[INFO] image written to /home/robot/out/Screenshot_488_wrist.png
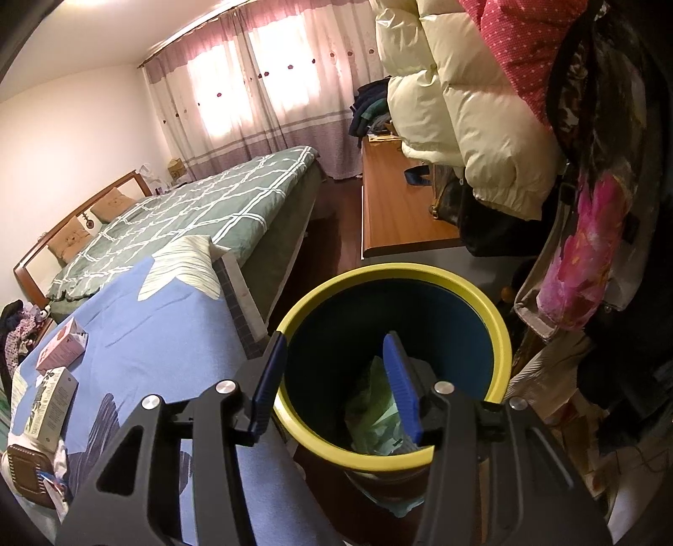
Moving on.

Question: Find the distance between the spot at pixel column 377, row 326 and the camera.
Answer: 0.349 meters or so.

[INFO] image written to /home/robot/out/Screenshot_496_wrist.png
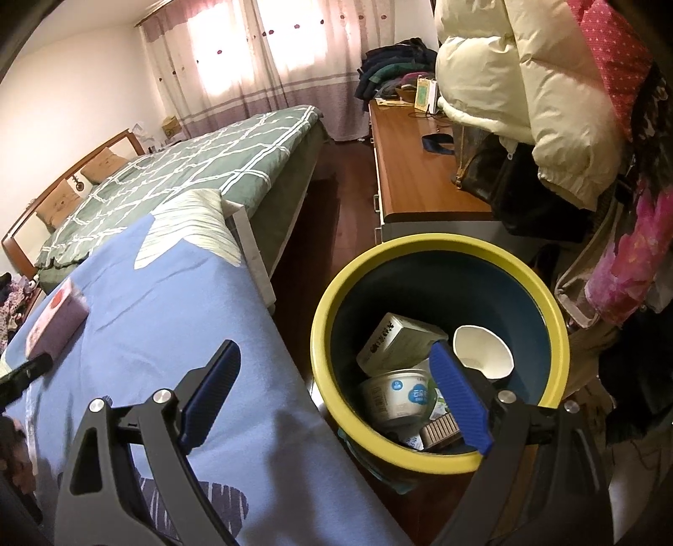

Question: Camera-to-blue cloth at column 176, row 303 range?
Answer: That's 0.190 meters.

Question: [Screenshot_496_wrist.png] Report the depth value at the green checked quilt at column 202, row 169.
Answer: 1.064 meters from the camera.

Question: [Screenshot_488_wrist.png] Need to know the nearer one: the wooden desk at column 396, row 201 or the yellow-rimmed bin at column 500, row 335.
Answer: The yellow-rimmed bin, it seems.

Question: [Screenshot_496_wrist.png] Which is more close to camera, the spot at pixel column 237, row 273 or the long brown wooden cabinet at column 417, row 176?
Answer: That would be the spot at pixel column 237, row 273.

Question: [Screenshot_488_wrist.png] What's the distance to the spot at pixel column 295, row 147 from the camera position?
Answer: About 1.980 meters.

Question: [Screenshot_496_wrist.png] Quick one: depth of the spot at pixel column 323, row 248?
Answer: Roughly 1.533 meters from the viewpoint.

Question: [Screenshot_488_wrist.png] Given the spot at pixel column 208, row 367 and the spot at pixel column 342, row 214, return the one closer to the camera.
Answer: The spot at pixel column 208, row 367 is closer to the camera.

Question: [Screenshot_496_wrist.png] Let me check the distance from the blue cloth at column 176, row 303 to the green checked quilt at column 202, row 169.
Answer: About 1.146 meters apart.

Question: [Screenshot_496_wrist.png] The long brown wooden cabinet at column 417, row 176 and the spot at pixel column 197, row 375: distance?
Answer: The distance is about 0.687 meters.

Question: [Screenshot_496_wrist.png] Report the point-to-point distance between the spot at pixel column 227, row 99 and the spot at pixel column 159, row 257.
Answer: Looks like 3.091 meters.

